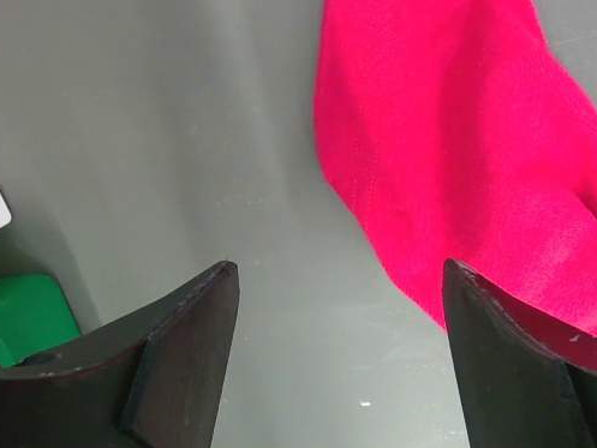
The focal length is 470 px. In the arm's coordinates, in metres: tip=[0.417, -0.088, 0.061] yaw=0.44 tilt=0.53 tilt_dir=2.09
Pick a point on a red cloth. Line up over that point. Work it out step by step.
Red cloth: pixel (466, 151)
Spot straight below the gripper: (344, 225)
Error right in the image ≈ 0.043 m
Error up in the image ≈ 0.033 m
Image right, in the arm's axes = (cos(yaw), sin(yaw)) = (cos(0.44), sin(0.44)) = (0.905, 0.426)
Image up, in the arm's axes = (-sin(yaw), cos(yaw)) = (-0.426, 0.905)
Move = error right × image right + error up × image up = 0.043 × (0.905, 0.426) + 0.033 × (-0.426, 0.905) = (0.025, 0.048) m
Target = tip + move = (0.417, -0.088) + (0.025, 0.048) = (0.442, -0.040) m
Distance to move = √(0.025² + 0.048²) = 0.054 m
Already lined up (within 0.02 m)? 0.054 ≥ 0.02, so no
